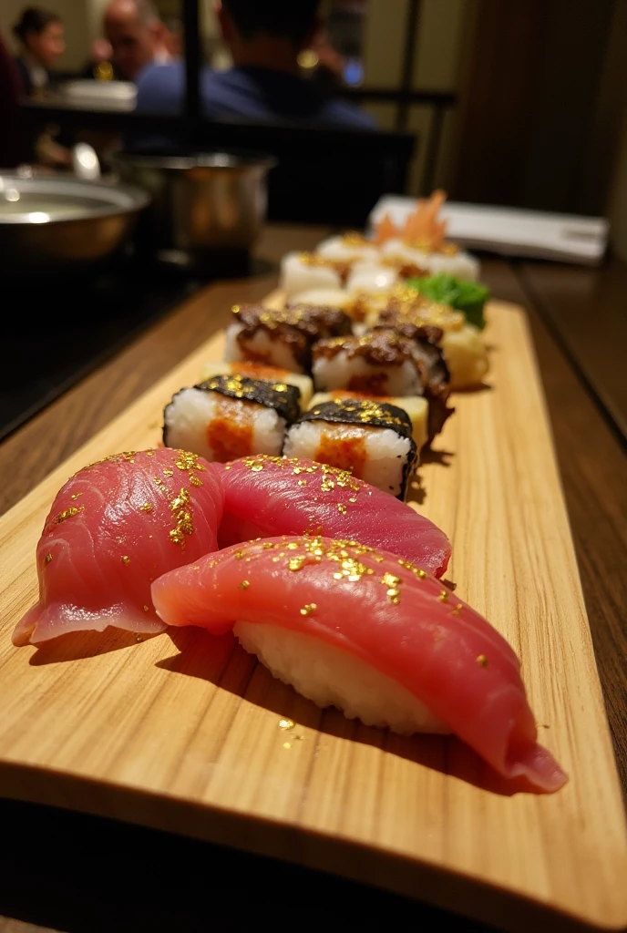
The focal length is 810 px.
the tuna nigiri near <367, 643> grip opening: 28 millimetres
